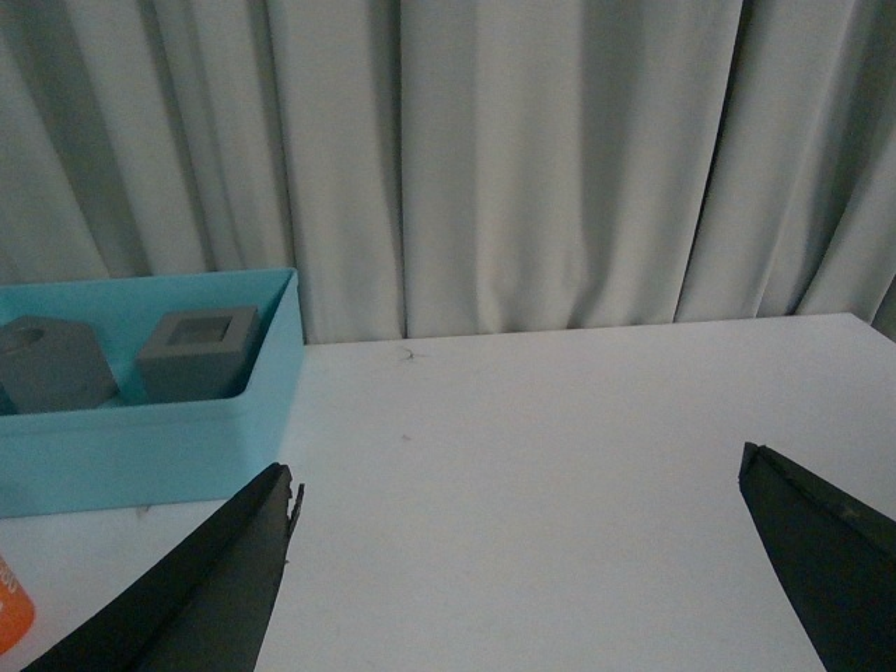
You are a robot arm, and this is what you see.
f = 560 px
Along where the gripper points, the separation between its tips and the square-recess cube at x=198, y=356 is 33.9 cm.
